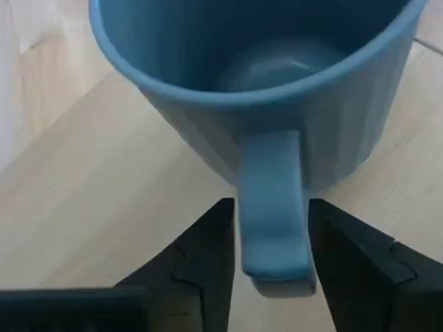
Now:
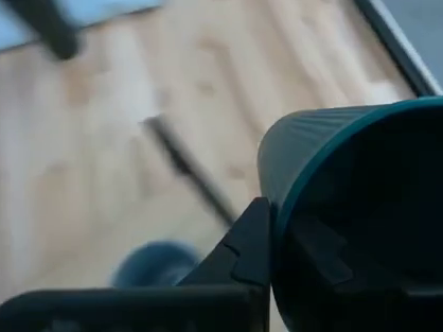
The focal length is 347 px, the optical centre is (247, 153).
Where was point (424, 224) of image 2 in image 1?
moved
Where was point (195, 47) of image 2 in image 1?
out of view
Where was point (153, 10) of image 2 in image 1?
out of view
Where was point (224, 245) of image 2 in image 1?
on the gripper
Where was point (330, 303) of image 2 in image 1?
on the gripper
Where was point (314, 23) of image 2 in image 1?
out of view
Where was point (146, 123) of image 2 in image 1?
out of view
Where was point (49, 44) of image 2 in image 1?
out of view
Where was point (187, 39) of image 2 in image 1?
out of view
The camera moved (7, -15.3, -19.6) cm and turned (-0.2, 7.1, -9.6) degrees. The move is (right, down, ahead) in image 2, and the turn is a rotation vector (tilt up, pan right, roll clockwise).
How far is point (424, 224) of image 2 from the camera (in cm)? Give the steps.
Same point in image 1: it moved, so can't triangulate
Depth ≈ 13.7 cm
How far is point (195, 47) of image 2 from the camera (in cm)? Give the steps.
Same point in image 1: out of view, so can't triangulate
Depth ≈ 54.9 cm
